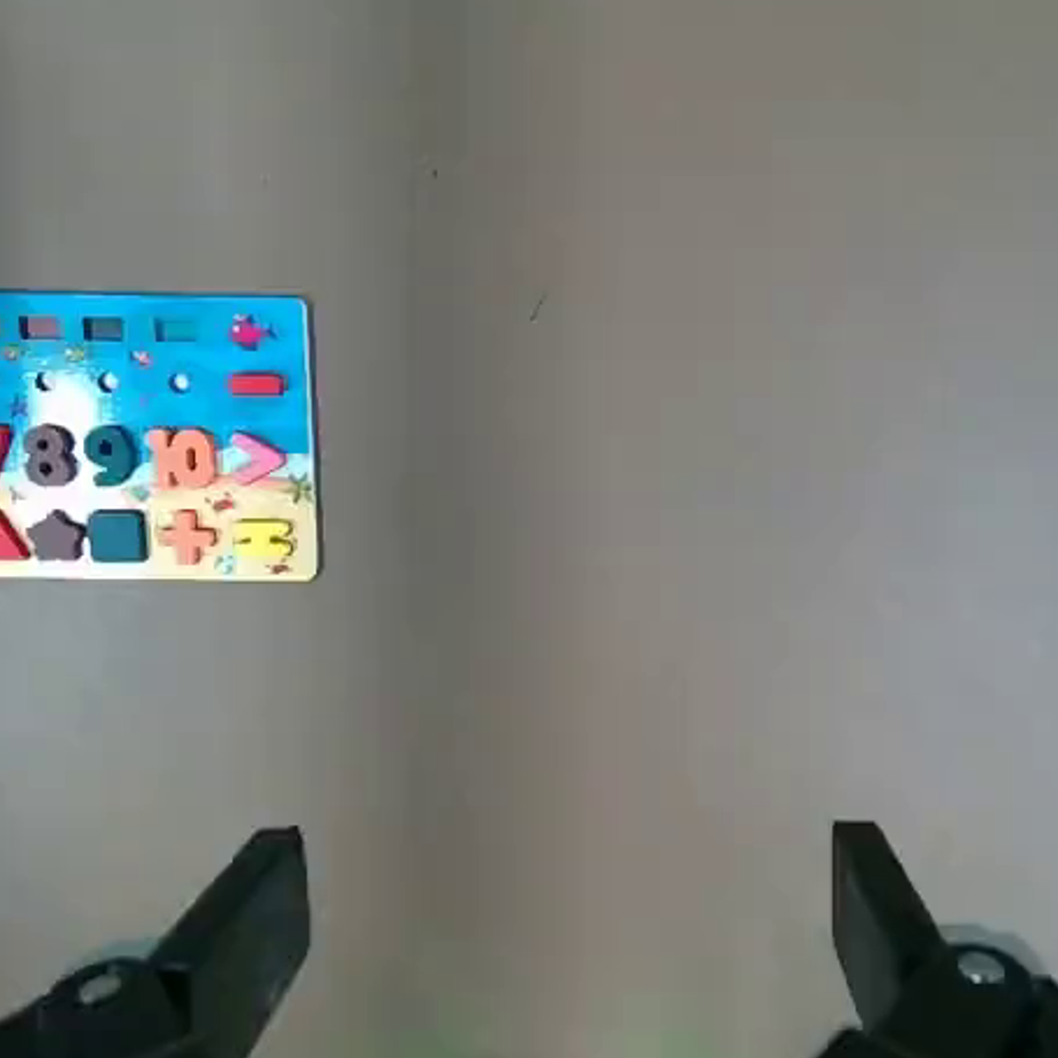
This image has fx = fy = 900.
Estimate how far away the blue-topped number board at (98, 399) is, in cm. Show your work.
True size ~ 17.8 cm
Endpoints: (96, 578), (100, 294)
Size in the image = sqrt((100 - 96)**2 + (578 - 294)**2) = 284 px
Depth = focal length * true size / size in the image = 900 * 17.8 / 284 = 56.4 cm
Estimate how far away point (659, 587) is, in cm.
58.2
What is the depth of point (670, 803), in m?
0.605
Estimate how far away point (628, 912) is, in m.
0.619
